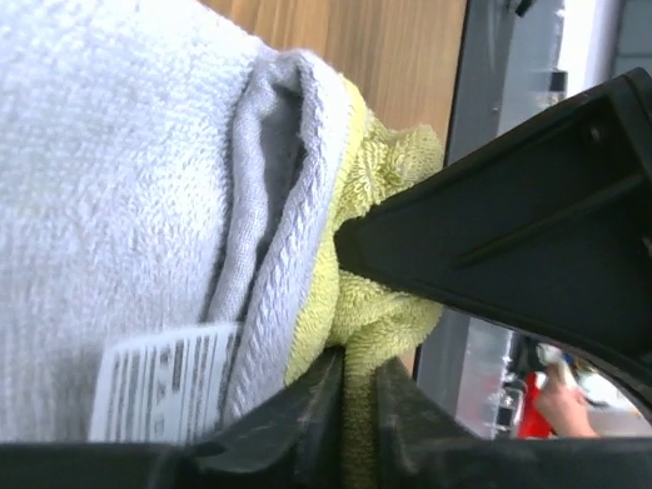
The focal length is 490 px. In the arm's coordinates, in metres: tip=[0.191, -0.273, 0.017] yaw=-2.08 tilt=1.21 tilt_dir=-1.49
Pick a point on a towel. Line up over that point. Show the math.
Towel: at (170, 168)
Where the gripper would land: (357, 356)
Offset right in the picture ≈ -0.053 m
Offset up in the picture ≈ 0.058 m
Picture right, in the arm's axes = (cos(yaw), sin(yaw)) = (cos(-2.08), sin(-2.08)) = (-0.487, -0.873)
Picture up, in the arm's axes = (-sin(yaw), cos(yaw)) = (0.873, -0.487)
Move = offset right * picture right + offset up * picture up = -0.053 * (-0.487, -0.873) + 0.058 * (0.873, -0.487) = (0.076, 0.018) m
Target = tip + move = (0.191, -0.273) + (0.076, 0.018) = (0.267, -0.255) m
Distance to move = sqrt(0.076^2 + 0.018^2) = 0.078 m
Lined up already (within 0.02 m)? 0.078 >= 0.02, so no
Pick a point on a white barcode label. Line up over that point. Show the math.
White barcode label: at (163, 383)
Where the gripper would land: (357, 356)
Offset right in the picture ≈ -0.062 m
Offset up in the picture ≈ 0.018 m (measured parallel to the ground, though from here the point appears below the landing spot)
Picture right, in the arm's axes = (cos(yaw), sin(yaw)) = (cos(-2.08), sin(-2.08)) = (-0.487, -0.873)
Picture up, in the arm's axes = (-sin(yaw), cos(yaw)) = (0.873, -0.487)
Move = offset right * picture right + offset up * picture up = -0.062 * (-0.487, -0.873) + 0.018 * (0.873, -0.487) = (0.046, 0.045) m
Target = tip + move = (0.191, -0.273) + (0.046, 0.045) = (0.237, -0.228) m
Distance to move = sqrt(0.046^2 + 0.045^2) = 0.064 m
Lined up already (within 0.02 m)? 0.064 >= 0.02, so no
